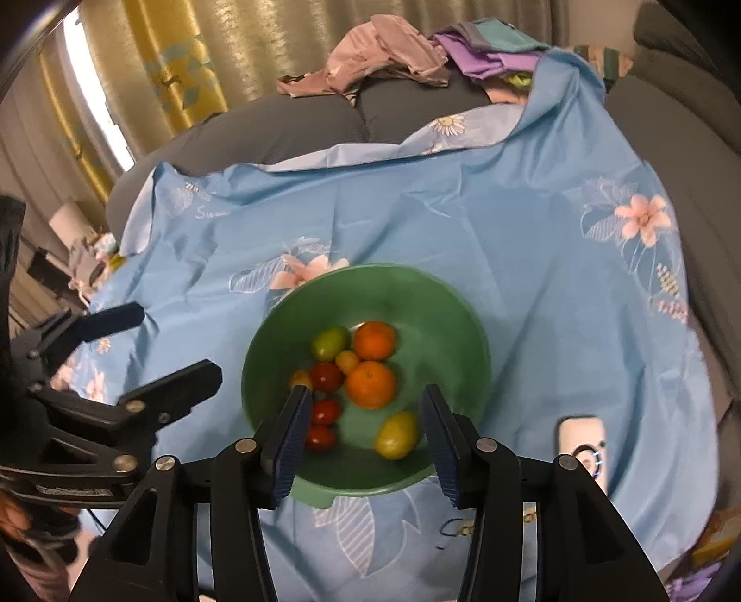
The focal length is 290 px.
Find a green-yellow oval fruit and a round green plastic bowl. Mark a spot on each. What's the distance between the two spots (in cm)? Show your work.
Green-yellow oval fruit: at (330, 344), depth ≈ 28.9 cm
Round green plastic bowl: at (371, 297), depth ≈ 29.0 cm
Difference in the image plane ≈ 6.3 cm
Depth difference = 29.0 - 28.9 = 0.1 cm
Distance = √(difference in the image plane² + depth difference²) = √(6.3² + 0.1²) = 6.3 cm
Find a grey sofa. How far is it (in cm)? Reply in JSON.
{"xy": [287, 134], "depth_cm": 48.8}
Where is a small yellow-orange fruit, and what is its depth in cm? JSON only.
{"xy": [348, 361], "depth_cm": 27.6}
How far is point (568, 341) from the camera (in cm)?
27.1
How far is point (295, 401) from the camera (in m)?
0.10
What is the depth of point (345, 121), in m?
0.48
